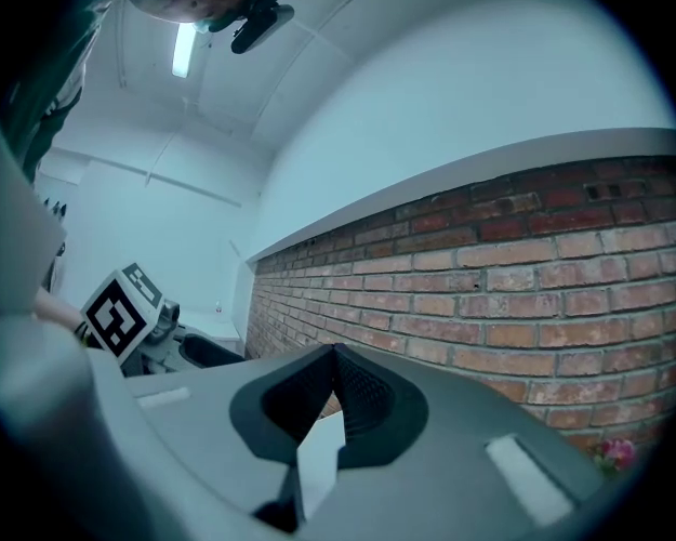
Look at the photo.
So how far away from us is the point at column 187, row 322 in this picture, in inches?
39 inches.
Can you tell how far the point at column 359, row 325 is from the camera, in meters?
0.55 meters.
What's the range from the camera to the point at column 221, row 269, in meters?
1.65 meters.
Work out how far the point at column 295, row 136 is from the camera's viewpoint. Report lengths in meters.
1.40 meters.
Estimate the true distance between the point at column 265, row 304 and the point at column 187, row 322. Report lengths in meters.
0.67 meters.
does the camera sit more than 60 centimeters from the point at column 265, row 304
Yes.
